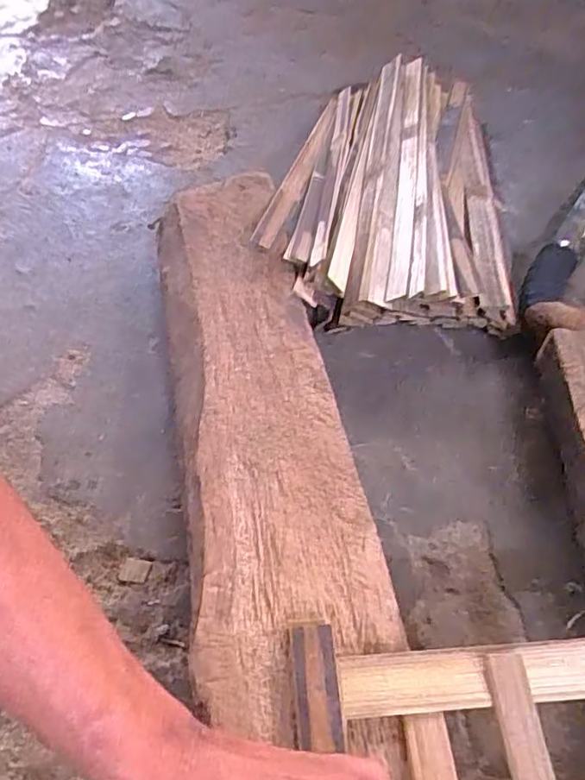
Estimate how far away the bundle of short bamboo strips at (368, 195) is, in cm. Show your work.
Edge pixels: (398, 55), (398, 322)
Actual size ≈ 28.0 cm
Apparent size = 322 − 55 = 267 px
Focal length ≈ 610 px
Depth = focal length × actual size / apparent size = 610 × 28.0 / 267 = 64.0 cm
